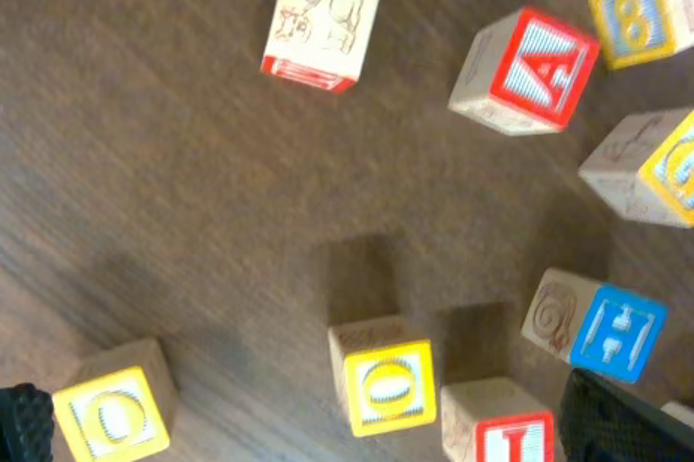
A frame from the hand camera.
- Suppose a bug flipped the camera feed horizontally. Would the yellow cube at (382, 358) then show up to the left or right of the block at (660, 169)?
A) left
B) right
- B) right
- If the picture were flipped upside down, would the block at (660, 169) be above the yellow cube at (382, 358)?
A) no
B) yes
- A) no
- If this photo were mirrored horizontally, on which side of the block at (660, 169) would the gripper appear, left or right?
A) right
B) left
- A) right
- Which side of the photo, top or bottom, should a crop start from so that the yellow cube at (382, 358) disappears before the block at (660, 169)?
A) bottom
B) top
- A) bottom
